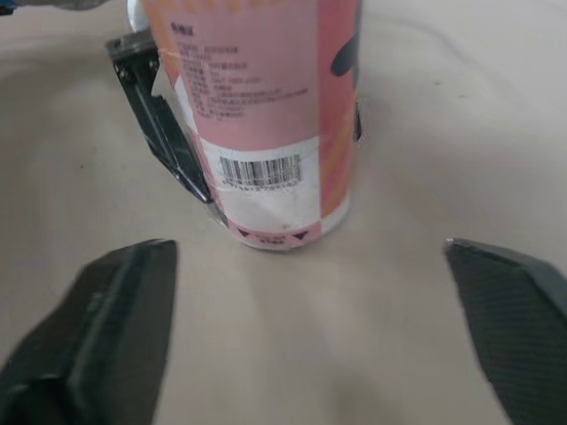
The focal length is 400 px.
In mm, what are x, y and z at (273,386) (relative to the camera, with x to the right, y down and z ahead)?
(-3, 54, 123)

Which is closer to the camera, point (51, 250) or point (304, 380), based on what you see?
point (304, 380)

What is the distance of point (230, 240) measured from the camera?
0.162 m

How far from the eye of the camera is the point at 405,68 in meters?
0.226

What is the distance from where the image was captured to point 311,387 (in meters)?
0.123

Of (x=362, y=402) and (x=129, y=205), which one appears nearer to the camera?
(x=362, y=402)

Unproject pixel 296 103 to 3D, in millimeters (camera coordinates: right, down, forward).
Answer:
(4, -29, 108)

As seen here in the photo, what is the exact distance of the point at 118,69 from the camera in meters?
0.166

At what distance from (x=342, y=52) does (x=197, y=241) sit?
0.094 metres

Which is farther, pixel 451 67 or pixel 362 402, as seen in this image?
pixel 451 67

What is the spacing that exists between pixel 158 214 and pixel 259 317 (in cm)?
6.7

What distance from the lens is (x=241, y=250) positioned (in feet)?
0.520

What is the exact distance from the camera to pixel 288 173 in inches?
4.99

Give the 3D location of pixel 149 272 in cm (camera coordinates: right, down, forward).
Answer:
(-2.6, 1.2, 7.6)

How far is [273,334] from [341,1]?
101mm

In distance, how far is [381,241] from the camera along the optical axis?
156 mm

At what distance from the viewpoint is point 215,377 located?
0.125 meters

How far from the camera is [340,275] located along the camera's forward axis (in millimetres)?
148

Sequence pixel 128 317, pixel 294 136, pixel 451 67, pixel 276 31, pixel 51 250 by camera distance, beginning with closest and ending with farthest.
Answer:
1. pixel 128 317
2. pixel 276 31
3. pixel 294 136
4. pixel 51 250
5. pixel 451 67

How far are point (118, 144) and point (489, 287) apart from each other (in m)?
0.183

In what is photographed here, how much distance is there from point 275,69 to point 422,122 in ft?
0.396

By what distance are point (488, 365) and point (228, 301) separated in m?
0.087

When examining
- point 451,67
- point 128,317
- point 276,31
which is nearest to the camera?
point 128,317
